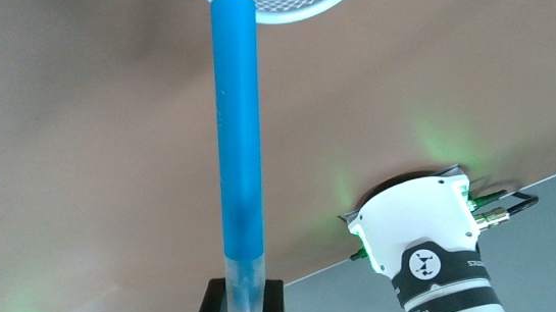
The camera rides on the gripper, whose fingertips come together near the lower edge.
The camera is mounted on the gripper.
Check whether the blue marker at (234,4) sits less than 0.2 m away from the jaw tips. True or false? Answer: True.
